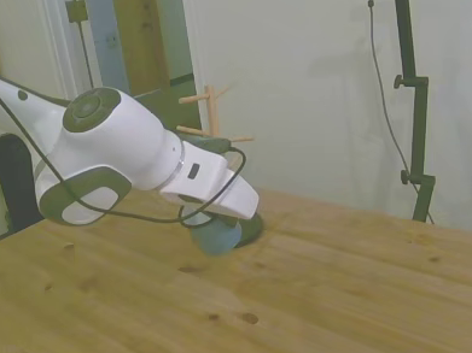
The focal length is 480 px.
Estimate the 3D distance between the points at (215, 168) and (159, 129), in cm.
8.6
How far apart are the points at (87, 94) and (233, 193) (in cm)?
21.9
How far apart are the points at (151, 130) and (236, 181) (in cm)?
13.3
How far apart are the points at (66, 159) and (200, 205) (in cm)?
21.7
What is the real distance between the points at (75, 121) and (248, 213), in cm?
25.4
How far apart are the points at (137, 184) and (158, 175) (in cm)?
3.2
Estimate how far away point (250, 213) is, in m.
0.633
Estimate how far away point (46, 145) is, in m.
0.590
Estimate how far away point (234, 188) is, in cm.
61.2
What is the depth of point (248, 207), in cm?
62.9
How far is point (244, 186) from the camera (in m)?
0.624
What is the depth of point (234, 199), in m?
0.611
